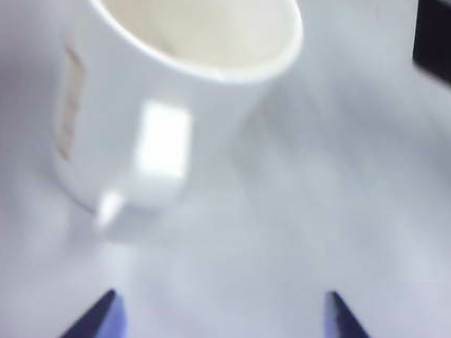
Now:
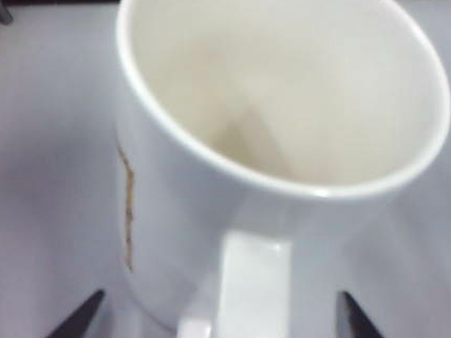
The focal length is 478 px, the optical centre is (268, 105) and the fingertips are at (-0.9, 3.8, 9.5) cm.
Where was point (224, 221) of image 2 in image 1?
[146, 95]
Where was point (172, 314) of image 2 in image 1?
[97, 193]
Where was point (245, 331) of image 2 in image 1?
[158, 162]
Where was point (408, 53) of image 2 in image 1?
[278, 2]
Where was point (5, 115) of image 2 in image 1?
out of view
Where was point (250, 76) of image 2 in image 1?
[169, 16]
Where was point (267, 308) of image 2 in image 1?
[173, 151]
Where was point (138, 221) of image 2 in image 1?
[80, 109]
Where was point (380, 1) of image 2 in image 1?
out of view
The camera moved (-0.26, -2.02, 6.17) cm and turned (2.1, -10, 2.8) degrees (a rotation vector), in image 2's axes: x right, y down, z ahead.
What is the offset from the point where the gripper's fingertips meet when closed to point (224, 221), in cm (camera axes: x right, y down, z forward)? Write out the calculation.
Same point in image 1: (146, 95)
Lens distortion: small
With the camera's turn undone = (146, 95) rotated by (-2.1, 10, -2.8) degrees = (232, 116)
Parallax in y = 116 − 221 = -105 px
Pixels from centre = 116 − 105 = 11 px
Depth = (focal length × move down − pixels from centre × move ahead) / parallax = (478 × (-2.02) − 11 × 6.17) / (-105) = (-965.56 − 67.87) / (-105) = -1033.43 / (-105) = 9.8 cm
Right of the camera = (x − centre x) × depth / focal length = (224 − 268) × 9.8 / 478 = -0.9 cm
Down from the camera = (y − centre y) × depth / focal length = (221 − 105) × 9.8 / 478 = 2.4 cm
From the fingertips = (right, down, depth) − fingertips = (-0.9, 2.4, 9.8) − (-0.9, 3.8, 9.5) = (0.0, -1.4, 0.3) cm
Is that point where the fingertips would close? maybe
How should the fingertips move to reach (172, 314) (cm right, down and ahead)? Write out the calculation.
Same point in image 1: (97, 193)
Lens distortion: small
With the camera's turn undone = (97, 193) rotated by (-2.1, 10, -2.8) degrees = (190, 213)
Parallax in y = 213 − 314 = -101 px
Pixels from centre = 213 − 105 = 108 px
Depth = (focal length × move down − pixels from centre × move ahead) / parallax = (478 × (-2.02) − 108 × 6.17) / (-101) = (-965.56 − 666.36) / (-101) = -1631.92 / (-101) = 16.2 cm
Right of the camera = (x − centre x) × depth / focal length = (172 − 268) × 16.2 / 478 = -3.3 cm
Down from the camera = (y − centre y) × depth / focal length = (314 − 105) × 16.2 / 478 = 7.1 cm
From the fingertips = (right, down, depth) − fingertips = (-3.3, 7.1, 16.2) − (-0.9, 3.8, 9.5) = (-2.4, 3.3, 6.7) cm
Is that point where the fingertips would close? no
